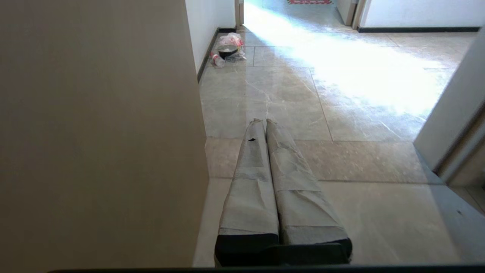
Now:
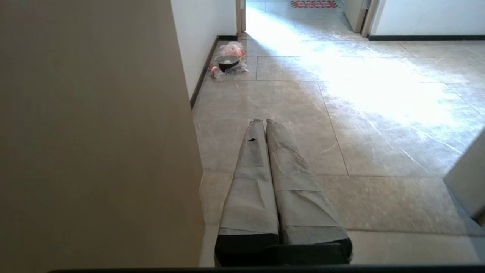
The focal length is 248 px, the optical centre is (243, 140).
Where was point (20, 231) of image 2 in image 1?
[118, 91]
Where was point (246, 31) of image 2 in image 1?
[244, 24]
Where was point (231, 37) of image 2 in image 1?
[230, 30]
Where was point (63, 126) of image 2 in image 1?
[133, 44]
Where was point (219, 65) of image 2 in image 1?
[220, 53]
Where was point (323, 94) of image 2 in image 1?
[314, 77]
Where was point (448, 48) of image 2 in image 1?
[430, 39]
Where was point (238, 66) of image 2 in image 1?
[237, 54]
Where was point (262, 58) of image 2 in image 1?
[259, 48]
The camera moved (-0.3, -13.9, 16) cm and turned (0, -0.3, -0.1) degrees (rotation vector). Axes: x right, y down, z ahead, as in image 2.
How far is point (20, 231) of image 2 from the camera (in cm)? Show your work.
In image 1: (118, 91)
Lens distortion: small
Corrected for the turn = (118, 91) rotated by (0, 0.3, 0.1) degrees = (120, 91)
Parallax in y = 91 - 231 = -140 px
Pixels from centre = 91 - 140 = -49 px
Depth = (focal length * move down - pixels from centre * move ahead) / parallax = (248 * (-13.9) - (-49) * 16) / (-140) = (-3447.2 - (-784)) / (-140) = -2663.2 / (-140) = 19.0 cm
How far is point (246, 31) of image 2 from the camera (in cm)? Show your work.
In image 1: (244, 24)
Lens distortion: small
Corrected for the turn = (244, 24) rotated by (0, 0.3, 0.1) degrees = (246, 24)
Parallax in y = 24 - 31 = -7 px, too small to triangulate
Depth by eye ~ 245.7 cm
